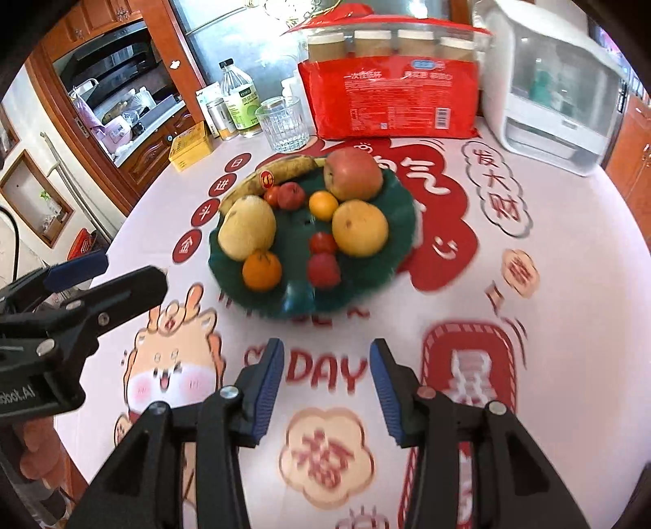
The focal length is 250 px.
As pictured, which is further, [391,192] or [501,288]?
[391,192]

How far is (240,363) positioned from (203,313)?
82 millimetres

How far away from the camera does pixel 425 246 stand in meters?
0.248

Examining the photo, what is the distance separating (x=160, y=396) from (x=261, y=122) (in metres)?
0.438

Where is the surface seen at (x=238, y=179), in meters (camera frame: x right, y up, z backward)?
(-0.152, 0.173, -0.385)

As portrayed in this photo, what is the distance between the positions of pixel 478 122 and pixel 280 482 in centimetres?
64.7

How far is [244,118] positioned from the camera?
434 millimetres

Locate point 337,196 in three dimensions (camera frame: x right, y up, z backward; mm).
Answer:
(13, 94, -269)

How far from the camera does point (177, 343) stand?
0.813 feet

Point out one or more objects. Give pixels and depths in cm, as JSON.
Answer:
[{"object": "kitchen counter", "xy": [141, 139], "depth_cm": 92.8}]

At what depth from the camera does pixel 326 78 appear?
276 millimetres

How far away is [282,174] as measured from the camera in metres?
0.301

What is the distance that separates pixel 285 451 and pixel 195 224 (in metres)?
0.341

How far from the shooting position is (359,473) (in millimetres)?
156

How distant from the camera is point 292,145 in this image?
394 mm

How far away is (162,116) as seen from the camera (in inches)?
40.65

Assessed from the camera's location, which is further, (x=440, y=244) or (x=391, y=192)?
(x=391, y=192)

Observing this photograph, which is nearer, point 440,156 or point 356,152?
point 356,152
